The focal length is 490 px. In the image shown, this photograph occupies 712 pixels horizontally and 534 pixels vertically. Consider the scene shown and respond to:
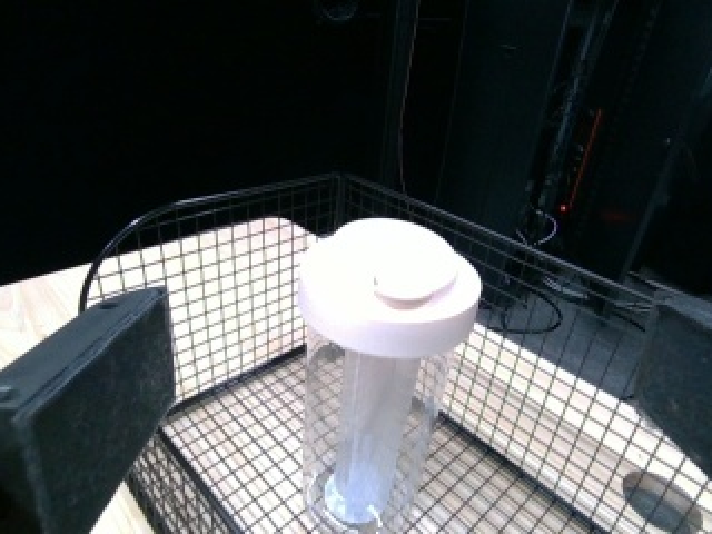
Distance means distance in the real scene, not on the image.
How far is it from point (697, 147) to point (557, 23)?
60.0 centimetres

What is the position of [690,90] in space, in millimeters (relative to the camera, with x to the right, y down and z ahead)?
(889, -470, 1275)

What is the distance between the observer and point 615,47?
1493 millimetres

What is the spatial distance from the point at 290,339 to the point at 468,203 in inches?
52.72

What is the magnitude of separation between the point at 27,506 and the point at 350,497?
22.4 centimetres

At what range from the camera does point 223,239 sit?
2.054ft

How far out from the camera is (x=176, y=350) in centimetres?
43.0

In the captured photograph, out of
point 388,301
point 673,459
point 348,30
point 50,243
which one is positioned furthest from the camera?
point 348,30

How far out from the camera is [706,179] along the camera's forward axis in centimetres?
156.3

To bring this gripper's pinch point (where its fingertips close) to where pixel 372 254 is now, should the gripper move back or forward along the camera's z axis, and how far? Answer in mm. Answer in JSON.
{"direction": "forward", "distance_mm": 104}

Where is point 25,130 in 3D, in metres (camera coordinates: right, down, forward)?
(-0.690, -0.286, 1.002)

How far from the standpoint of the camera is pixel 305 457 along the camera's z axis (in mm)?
271

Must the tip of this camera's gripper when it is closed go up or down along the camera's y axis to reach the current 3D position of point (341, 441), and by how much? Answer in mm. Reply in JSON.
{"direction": "down", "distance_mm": 80}

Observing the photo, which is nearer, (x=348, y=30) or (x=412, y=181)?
(x=348, y=30)

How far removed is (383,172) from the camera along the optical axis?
1.626 meters

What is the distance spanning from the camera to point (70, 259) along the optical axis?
1199 millimetres

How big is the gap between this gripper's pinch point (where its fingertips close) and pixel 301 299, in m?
0.110

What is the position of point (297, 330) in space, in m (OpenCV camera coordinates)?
(-0.057, 0.062, 0.472)

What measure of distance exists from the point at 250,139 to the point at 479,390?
3.802 feet

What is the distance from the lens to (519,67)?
4.707 ft

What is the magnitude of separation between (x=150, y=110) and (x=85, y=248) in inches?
15.04

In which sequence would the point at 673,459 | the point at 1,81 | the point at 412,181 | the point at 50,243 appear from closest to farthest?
the point at 673,459, the point at 1,81, the point at 50,243, the point at 412,181

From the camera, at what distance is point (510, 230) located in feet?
5.395

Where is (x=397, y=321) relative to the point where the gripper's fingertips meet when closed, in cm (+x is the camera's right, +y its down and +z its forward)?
(0.8, 1.5, 8.1)

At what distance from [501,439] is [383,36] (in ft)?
4.514

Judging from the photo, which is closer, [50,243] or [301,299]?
[301,299]
